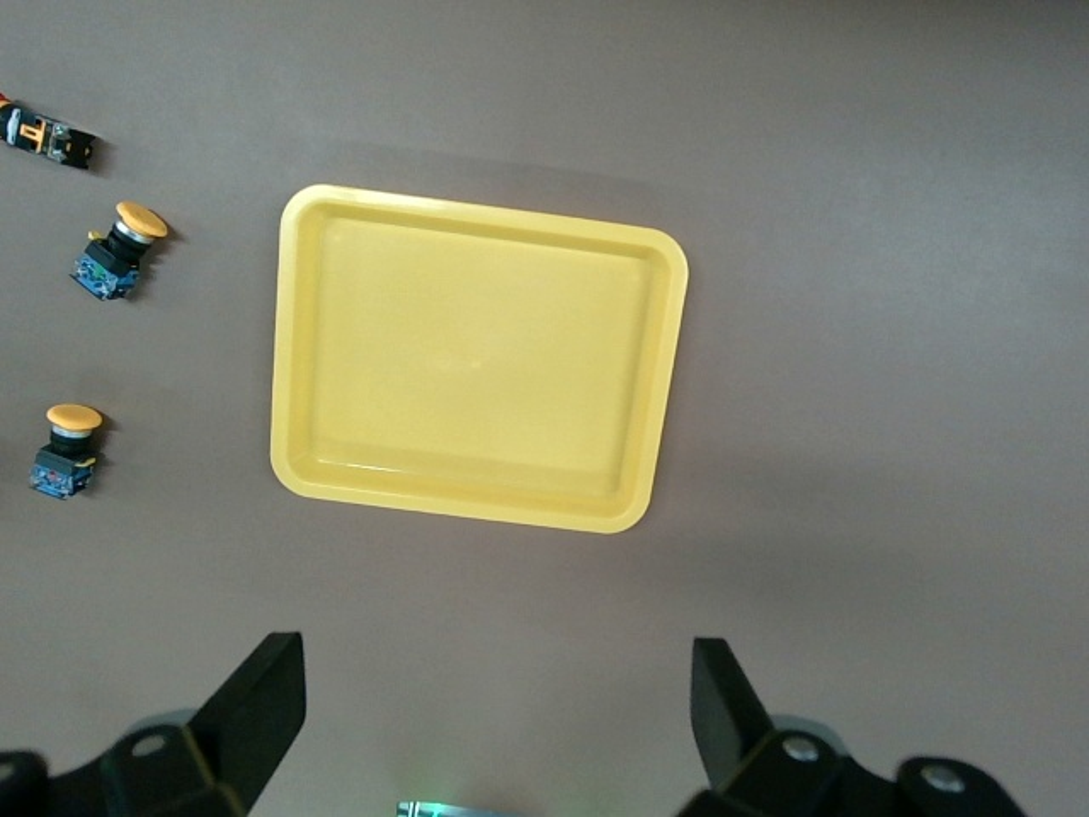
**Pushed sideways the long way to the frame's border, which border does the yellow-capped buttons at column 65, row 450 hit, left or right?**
right

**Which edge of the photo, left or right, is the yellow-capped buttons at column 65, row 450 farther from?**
right

